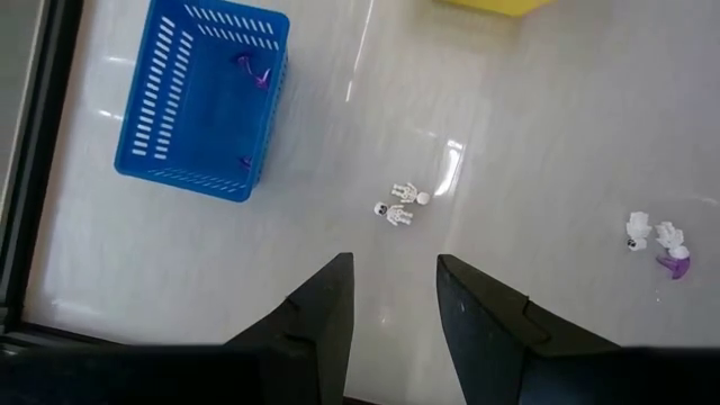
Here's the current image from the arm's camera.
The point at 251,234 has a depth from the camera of 34.6 cm.
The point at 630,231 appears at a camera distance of 33.0 cm.
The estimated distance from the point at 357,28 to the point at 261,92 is 10.7 cm.
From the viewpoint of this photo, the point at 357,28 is 33.8 cm away.
